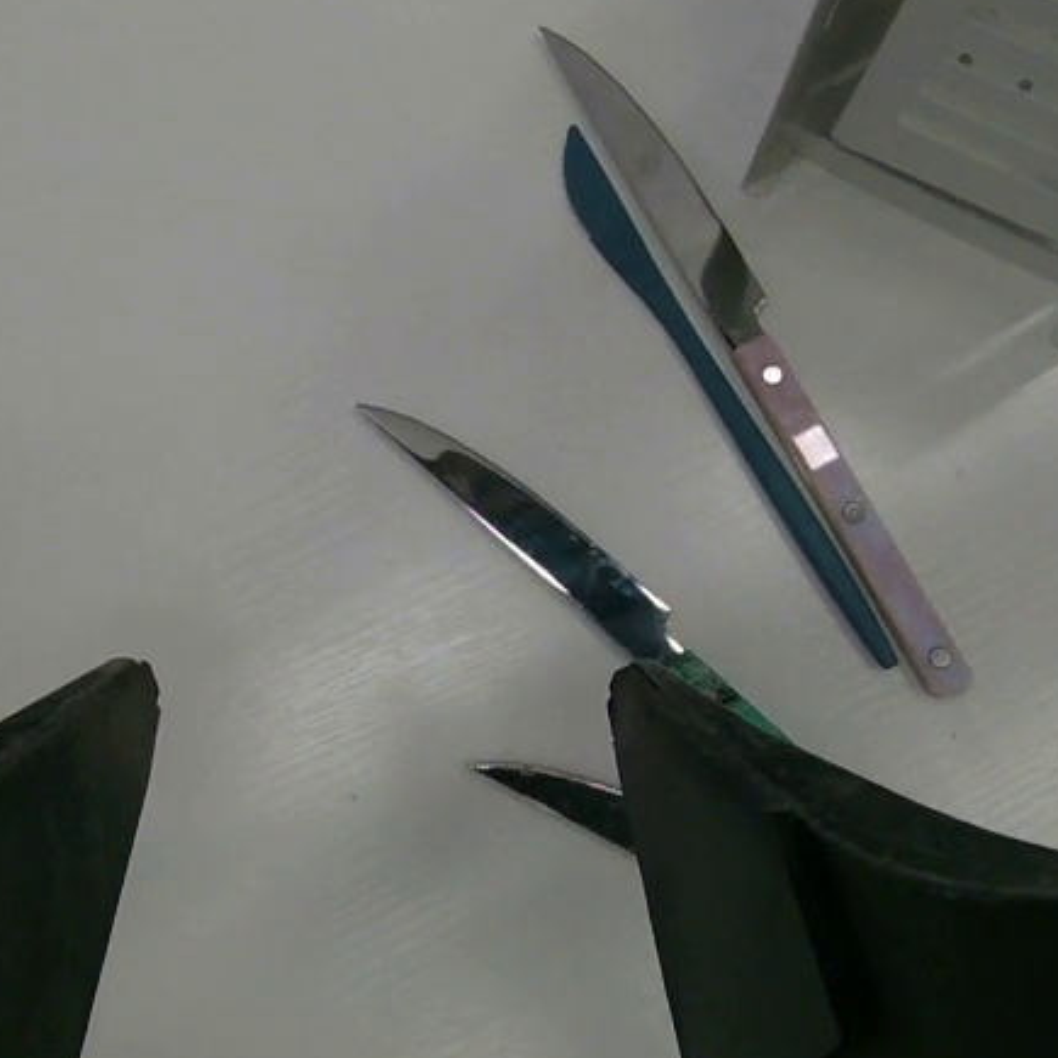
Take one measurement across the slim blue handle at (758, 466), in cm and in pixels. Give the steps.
Physical span ≈ 18.2 cm
Edge pixels: (564, 150), (883, 668)
Span in the image = √((883 − 564)² + (668 − 150)²) = 608 px
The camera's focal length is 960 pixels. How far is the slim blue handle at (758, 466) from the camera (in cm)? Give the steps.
Depth = focal length × physical span / span in the image = 960 × 18.2 / 608 = 28.7 cm
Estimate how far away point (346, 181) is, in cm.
30.3
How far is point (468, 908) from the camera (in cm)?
27.6
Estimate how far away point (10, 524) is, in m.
0.304
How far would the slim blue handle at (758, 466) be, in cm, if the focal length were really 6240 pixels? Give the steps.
Depth = focal length × physical span / span in the image = 6240 × 18.2 / 608 = 186.8 cm
